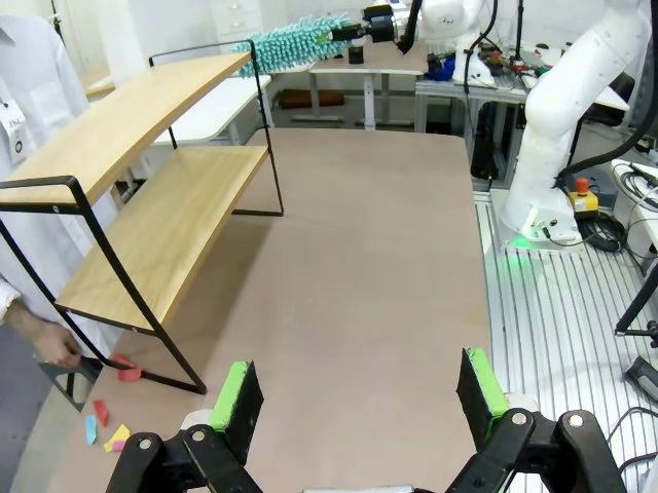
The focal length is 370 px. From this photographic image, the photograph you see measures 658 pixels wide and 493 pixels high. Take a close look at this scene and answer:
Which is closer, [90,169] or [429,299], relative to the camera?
[90,169]

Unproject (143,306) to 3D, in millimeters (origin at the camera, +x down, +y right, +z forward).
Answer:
(56, -196, 349)

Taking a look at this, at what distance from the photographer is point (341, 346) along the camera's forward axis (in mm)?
536

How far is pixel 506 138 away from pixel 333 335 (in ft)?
7.552

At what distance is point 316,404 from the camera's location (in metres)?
0.472

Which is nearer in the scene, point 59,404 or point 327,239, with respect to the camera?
point 327,239

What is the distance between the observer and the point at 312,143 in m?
0.981

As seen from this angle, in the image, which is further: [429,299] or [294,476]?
[429,299]

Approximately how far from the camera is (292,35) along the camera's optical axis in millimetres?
731

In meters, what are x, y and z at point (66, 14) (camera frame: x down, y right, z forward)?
(-2.010, -2.259, 2.079)

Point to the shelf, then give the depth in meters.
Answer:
[154, 194], 0.576 meters

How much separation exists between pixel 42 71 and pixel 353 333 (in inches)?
29.53

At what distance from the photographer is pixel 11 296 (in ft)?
1.832

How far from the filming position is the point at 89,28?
2253 mm

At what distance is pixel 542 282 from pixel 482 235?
0.189 metres

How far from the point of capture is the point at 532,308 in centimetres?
70.7

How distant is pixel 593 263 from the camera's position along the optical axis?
2.518ft

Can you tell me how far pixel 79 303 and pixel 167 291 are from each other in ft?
0.449
